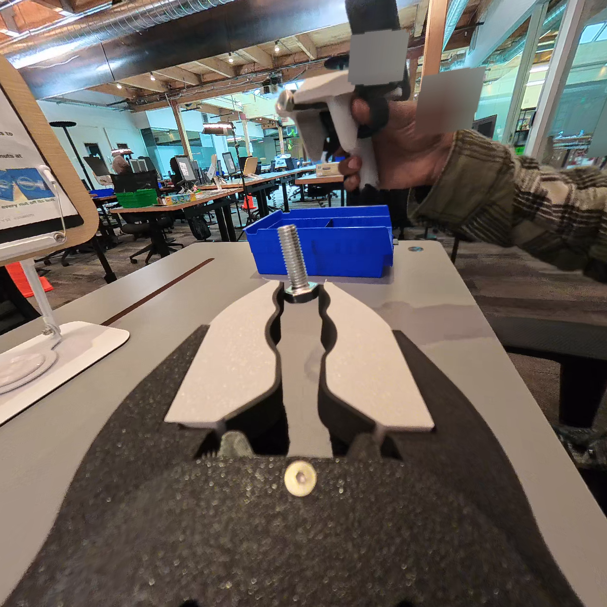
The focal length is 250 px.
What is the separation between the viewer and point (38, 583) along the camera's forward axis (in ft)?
0.13

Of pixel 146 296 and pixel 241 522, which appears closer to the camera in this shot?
pixel 241 522

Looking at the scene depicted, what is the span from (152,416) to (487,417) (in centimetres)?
27.0

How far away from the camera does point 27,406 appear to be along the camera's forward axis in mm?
282

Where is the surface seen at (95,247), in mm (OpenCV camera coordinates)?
(-880, -238, 1075)

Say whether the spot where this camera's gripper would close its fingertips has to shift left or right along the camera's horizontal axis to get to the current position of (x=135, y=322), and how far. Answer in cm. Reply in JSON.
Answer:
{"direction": "left", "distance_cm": 28.3}

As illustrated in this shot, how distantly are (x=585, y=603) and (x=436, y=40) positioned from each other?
4.29m

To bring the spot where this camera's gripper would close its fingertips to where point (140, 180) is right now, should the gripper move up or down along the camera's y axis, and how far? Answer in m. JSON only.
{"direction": "up", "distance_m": 1.226}

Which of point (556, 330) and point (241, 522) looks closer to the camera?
point (241, 522)

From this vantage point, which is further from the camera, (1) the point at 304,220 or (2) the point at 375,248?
(1) the point at 304,220

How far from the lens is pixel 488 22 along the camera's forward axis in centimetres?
428.6

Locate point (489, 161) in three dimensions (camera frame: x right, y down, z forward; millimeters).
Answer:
(194, -148, 265)

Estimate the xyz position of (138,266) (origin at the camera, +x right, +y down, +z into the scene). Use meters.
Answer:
(-2.014, -0.458, 3.111)

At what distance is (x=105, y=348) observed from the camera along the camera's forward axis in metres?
0.37

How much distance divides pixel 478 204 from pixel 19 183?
53.3 centimetres

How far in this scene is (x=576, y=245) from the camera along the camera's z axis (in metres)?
0.29

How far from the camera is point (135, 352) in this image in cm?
35.6

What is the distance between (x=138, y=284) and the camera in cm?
58.2

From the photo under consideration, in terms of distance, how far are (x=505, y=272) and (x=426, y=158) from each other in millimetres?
2384

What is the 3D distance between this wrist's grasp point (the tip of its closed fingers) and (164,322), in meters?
0.36

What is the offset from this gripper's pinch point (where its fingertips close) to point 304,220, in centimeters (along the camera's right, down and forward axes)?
(0.4, -21.0, 53.1)

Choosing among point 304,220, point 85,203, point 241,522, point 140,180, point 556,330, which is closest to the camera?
point 241,522

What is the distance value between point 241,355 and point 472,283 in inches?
92.21

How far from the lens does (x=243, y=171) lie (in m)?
3.41

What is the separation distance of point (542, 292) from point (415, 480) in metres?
2.40

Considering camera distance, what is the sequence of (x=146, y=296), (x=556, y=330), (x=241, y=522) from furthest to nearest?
(x=146, y=296) > (x=556, y=330) > (x=241, y=522)

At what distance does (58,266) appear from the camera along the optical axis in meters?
3.37
